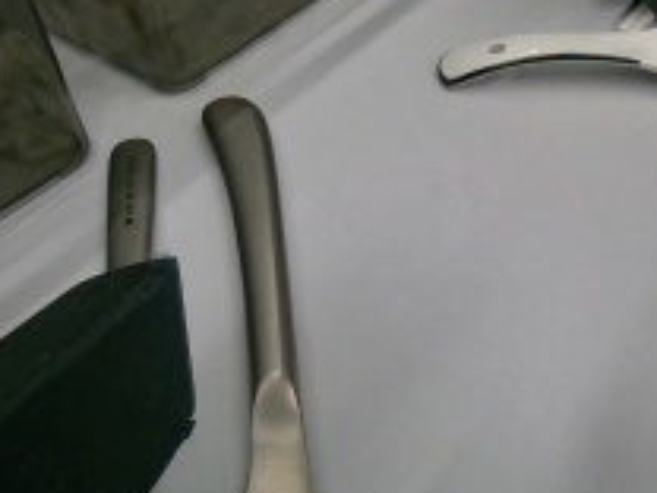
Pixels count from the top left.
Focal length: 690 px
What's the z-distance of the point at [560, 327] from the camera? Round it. 17 centimetres
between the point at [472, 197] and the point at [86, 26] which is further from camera The point at [86, 26]
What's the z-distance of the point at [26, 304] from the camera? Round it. 19 centimetres
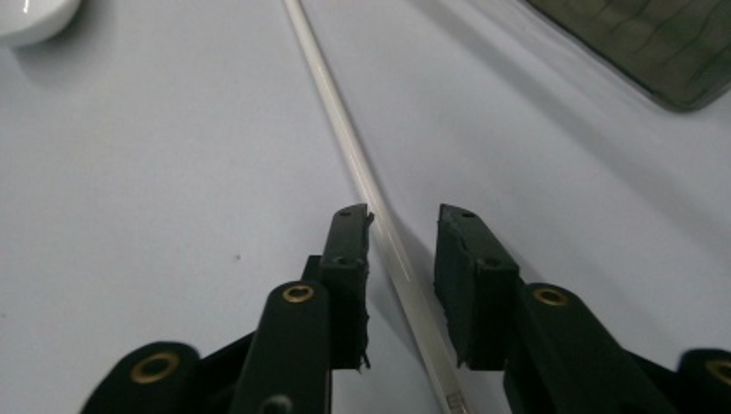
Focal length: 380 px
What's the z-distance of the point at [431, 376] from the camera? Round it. 11 centimetres
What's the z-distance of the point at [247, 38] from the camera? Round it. 15 centimetres
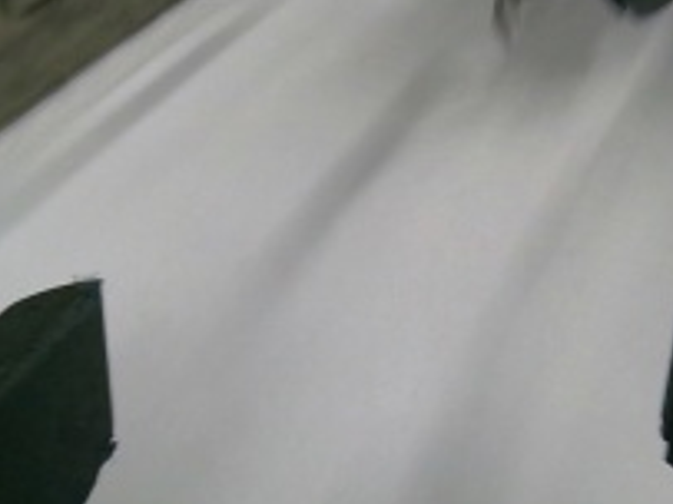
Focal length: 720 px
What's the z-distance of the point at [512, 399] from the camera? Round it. 18 centimetres
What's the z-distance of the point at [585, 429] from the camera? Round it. 17 centimetres
